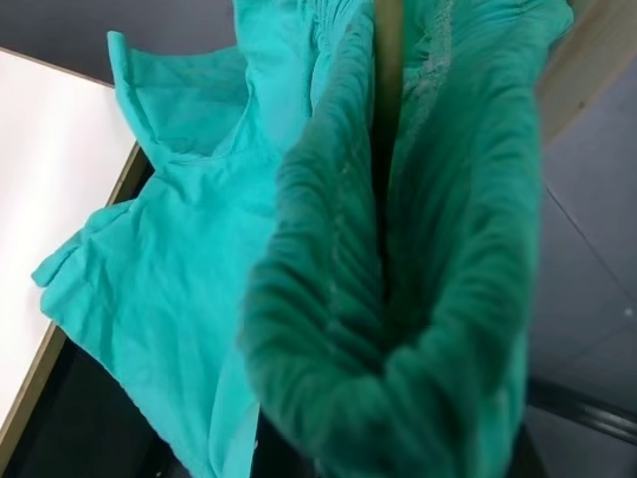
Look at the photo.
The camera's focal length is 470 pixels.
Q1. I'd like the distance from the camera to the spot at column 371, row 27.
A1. ~8.7 cm

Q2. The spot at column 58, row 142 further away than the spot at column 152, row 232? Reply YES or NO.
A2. YES

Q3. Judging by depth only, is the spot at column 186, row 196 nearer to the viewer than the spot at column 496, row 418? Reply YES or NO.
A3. NO

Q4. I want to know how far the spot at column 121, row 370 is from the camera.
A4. ~26.3 cm

